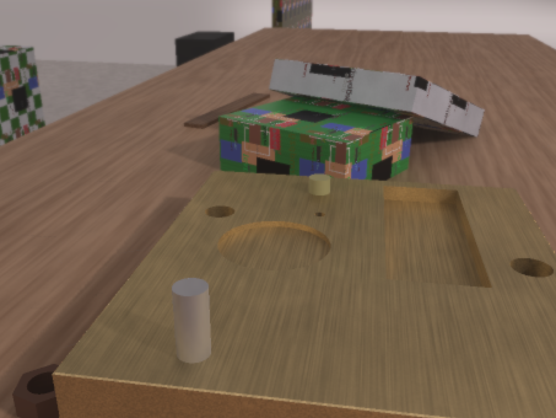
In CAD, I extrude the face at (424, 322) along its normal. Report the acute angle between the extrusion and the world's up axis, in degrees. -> 0
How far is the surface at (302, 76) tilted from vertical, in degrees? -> 19
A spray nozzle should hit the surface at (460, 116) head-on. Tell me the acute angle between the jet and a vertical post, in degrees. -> 90
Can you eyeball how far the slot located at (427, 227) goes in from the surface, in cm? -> 0.9
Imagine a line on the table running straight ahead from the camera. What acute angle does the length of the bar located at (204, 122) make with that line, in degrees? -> 23
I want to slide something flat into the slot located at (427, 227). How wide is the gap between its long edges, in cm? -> 4.2
